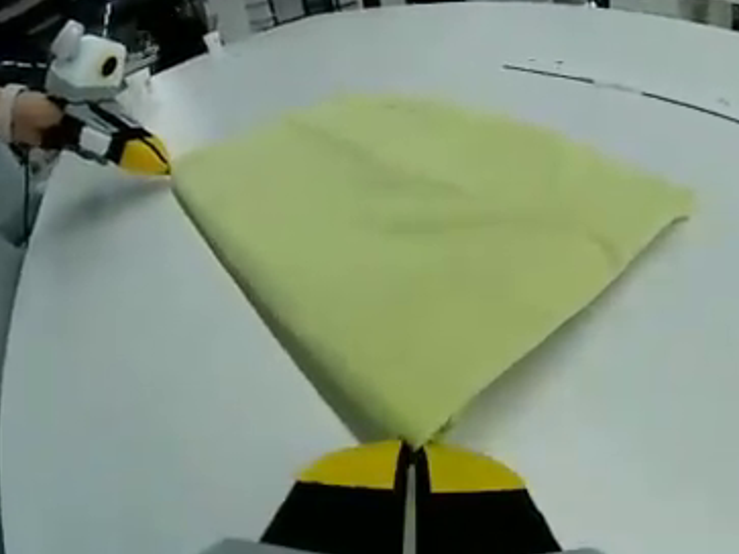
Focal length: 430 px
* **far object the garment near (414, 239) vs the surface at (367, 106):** the surface at (367, 106)
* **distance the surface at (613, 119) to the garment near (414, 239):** 9 in
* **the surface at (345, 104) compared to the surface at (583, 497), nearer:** the surface at (583, 497)
